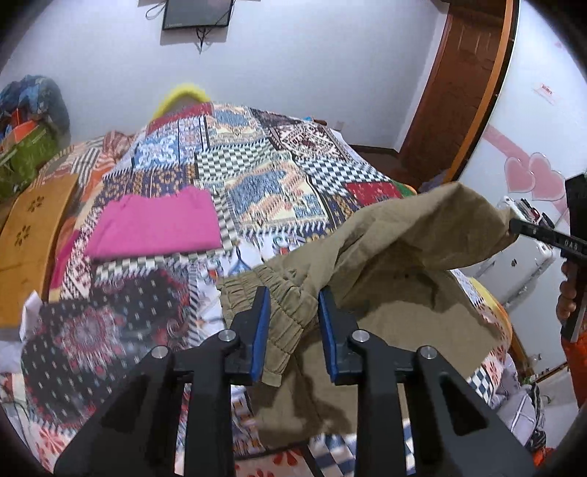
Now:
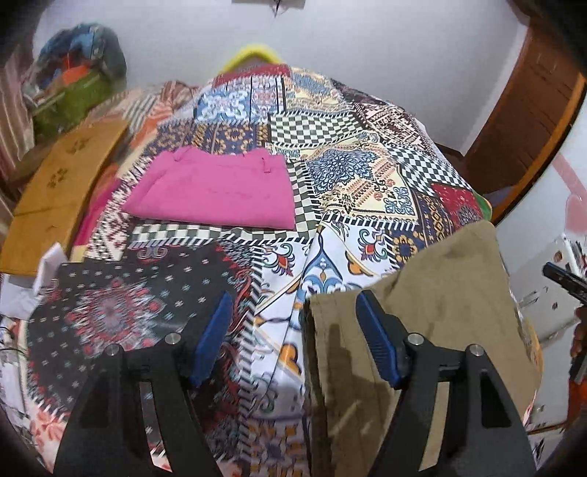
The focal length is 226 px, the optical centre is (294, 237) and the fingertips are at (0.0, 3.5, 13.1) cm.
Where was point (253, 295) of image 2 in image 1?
[193, 302]
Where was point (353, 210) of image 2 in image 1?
[265, 222]
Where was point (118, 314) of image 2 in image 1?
[93, 332]
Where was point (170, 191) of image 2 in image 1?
[119, 234]
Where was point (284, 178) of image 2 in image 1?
[210, 208]
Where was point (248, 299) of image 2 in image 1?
[189, 306]
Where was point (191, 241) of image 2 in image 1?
[142, 272]
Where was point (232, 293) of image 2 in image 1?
[177, 304]
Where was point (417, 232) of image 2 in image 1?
[329, 228]
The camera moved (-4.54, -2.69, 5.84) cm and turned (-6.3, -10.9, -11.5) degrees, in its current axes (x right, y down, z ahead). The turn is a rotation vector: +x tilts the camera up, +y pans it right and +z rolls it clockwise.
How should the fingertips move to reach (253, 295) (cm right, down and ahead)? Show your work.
Same point in image 1: (193, 302)
Lens distortion: too large to triangulate
Estimated depth ≈ 21.7 cm
Right of the camera ≈ -4.1 cm
Down from the camera ≈ 5.8 cm
Offset = (right, down, depth) - fingertips = (-4.1, 5.8, 21.7) - (0.0, 3.5, 13.1) = (-4.1, 2.3, 8.6) cm
Would the fingertips close on that exact spot? no
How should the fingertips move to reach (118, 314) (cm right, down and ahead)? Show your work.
Same point in image 1: (93, 332)
Lens distortion: large, but it has little effect on this depth
Corrected for the turn = (93, 332) rotated by (6.3, 10.9, 11.5) degrees = (154, 263)
Shift in y = 263 - 314 = -51 px
Pixels from centre = 263 - 237 = 26 px
Depth = (focal length * move down - pixels from centre * move ahead) / shift = (226 * (-2.69) - 26 * 5.84) / (-51) = (-607.94 - 151.84) / (-51) = -759.78 / (-51) = 14.9 cm
Right of the camera ≈ -16.0 cm
Down from the camera ≈ 7.0 cm
Offset = (right, down, depth) - fingertips = (-16.0, 7.0, 14.9) - (0.0, 3.5, 13.1) = (-16.0, 3.5, 1.8) cm
Would the fingertips close on that exact spot? no
